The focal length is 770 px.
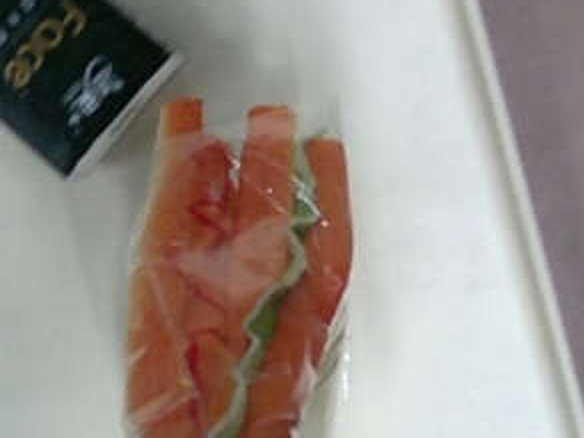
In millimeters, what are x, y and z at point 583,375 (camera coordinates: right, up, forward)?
(101, -54, 274)

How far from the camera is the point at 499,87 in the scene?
25.9 cm

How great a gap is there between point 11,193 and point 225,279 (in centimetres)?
16.7

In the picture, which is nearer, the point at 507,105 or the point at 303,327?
the point at 303,327

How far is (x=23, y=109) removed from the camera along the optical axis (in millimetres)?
241

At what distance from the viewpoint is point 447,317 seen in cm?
27.1

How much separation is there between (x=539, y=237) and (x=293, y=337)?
0.517 feet

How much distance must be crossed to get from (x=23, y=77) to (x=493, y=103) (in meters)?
0.153

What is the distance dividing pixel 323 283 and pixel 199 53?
0.144 m

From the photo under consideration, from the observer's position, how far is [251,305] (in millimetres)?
134

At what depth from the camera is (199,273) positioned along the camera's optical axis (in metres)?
0.136

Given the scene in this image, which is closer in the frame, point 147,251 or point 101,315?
point 147,251

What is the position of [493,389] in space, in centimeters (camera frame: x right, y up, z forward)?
(7.0, -5.9, 27.4)

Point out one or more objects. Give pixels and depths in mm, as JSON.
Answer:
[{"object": "sandwich", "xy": [237, 329], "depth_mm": 131}, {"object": "small black carton", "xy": [41, 65], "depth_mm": 238}]

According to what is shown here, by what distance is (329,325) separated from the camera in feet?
0.456

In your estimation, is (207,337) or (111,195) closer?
(207,337)

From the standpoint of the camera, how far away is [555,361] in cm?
27.2

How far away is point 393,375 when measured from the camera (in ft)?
0.905
